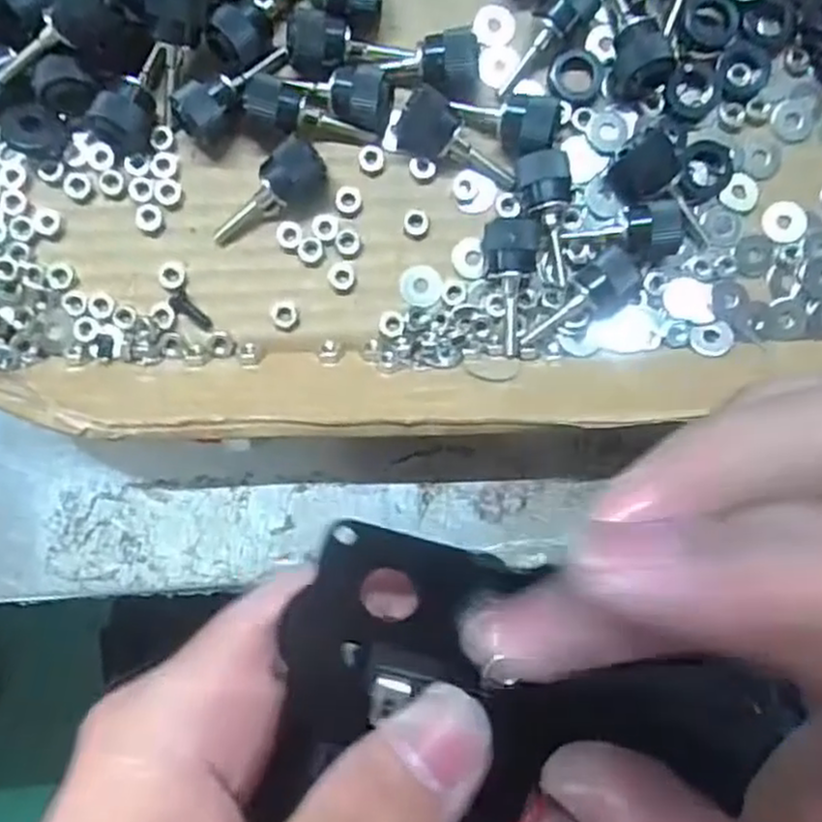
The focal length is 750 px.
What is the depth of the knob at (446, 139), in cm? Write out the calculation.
Edges: (396, 123), (515, 182)
Actual span ~ 3.7 cm
Span in pixels = sqrt((515 - 396)**2 + (182 - 123)**2) = 133 px
Depth = focal length * actual span / span in pixels = 750 * 3.7 / 133 = 20.9 cm
